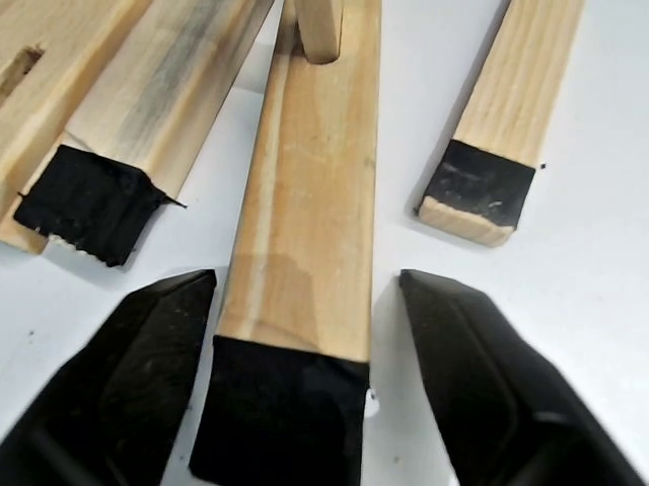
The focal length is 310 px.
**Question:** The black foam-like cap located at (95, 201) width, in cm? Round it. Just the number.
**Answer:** 4

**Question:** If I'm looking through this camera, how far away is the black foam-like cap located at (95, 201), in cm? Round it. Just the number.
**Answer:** 10

